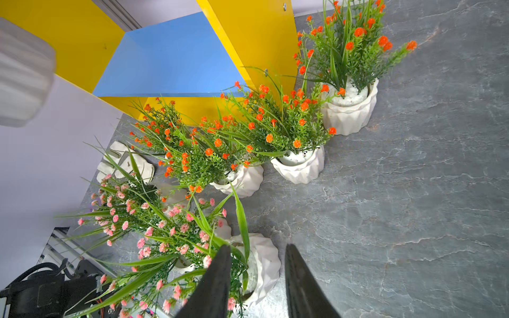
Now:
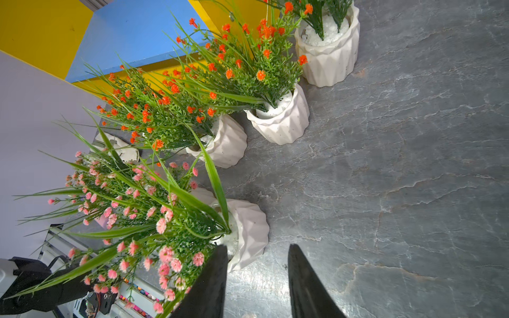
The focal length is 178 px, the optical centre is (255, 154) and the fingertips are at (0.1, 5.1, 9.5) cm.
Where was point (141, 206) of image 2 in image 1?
[175, 242]
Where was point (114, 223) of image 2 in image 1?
[148, 255]
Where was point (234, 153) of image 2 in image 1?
[252, 187]
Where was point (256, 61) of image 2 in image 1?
[290, 125]
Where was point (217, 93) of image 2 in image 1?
[253, 147]
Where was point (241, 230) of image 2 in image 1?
[260, 270]
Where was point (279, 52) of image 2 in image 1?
[311, 119]
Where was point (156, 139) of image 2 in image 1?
[193, 181]
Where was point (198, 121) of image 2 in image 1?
[232, 168]
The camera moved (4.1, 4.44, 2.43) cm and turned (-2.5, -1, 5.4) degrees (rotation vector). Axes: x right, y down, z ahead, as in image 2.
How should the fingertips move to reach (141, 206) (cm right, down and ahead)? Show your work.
Match in image 1: (175, 242)
Lens distortion: small
With the camera's turn undone = (175, 242) rotated by (2.5, 1, -5.4) degrees = (188, 239)
Parallax in x = 188 − 141 = 47 px
Pixels from centre = 188 − 255 = -67 px
Depth = (focal length × move right − pixels from centre × move ahead) ÷ parallax = (178 × 4.1 − (-67) × 2.43) ÷ 47 = (729.8 − (-162.81)) ÷ 47 = 892.61 ÷ 47 = 19.0 cm
Right of the camera ≈ -12.1 cm
Down from the camera ≈ 5.1 cm
Offset = (right, down, depth) − fingertips = (-12.1, 5.1, 19.0) − (0.1, 5.1, 9.5) = (-12.2, 0.0, 9.5) cm
Would the fingertips close on that exact spot? no
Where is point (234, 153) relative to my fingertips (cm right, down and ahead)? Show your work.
Match in image 1: (252, 187)
Lens distortion: small, but non-square pixels can throw off triangulation
Estimated depth ≈ 31.4 cm
Right of the camera = (x − centre x) × depth ÷ focal length = (234 − 255) × 31.4 ÷ 178 = -3.7 cm
Down from the camera = (y − centre y) × depth ÷ focal length = (153 − 154) × 31.4 ÷ 178 = -0.2 cm
Offset = (right, down, depth) − fingertips = (-3.7, -0.2, 31.4) − (0.1, 5.1, 9.5) = (-3.8, -5.3, 21.9) cm
Would the fingertips close on that exact spot? no
